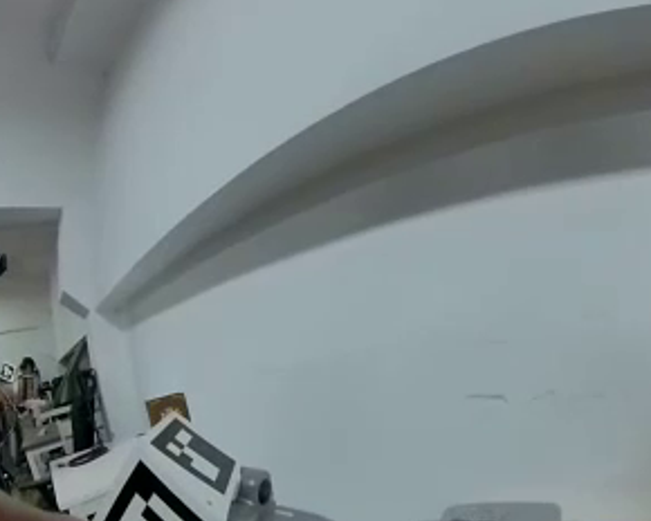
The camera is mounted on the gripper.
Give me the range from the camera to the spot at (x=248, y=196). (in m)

0.966 metres

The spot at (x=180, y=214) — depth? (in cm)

108.8 centimetres

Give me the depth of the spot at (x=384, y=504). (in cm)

67.3 centimetres

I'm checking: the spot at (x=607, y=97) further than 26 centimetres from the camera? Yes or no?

Yes

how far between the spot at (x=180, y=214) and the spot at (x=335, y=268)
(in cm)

55.2 centimetres

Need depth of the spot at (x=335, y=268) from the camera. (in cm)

81.4 centimetres

